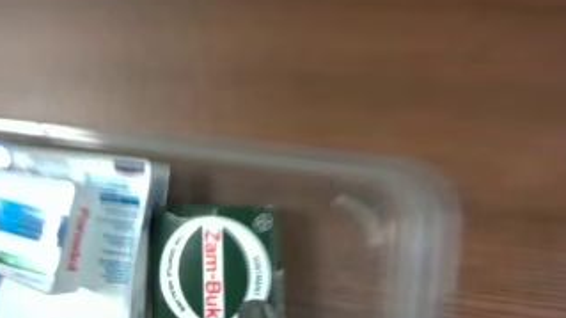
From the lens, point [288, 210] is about 31 centimetres away.
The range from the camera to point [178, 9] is 33 centimetres.
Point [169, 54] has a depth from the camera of 33 centimetres.
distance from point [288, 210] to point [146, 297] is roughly 9 centimetres
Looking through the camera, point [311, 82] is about 32 centimetres away.
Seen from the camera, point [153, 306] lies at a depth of 29 centimetres.
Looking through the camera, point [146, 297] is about 30 centimetres away.
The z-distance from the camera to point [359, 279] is 31 centimetres.
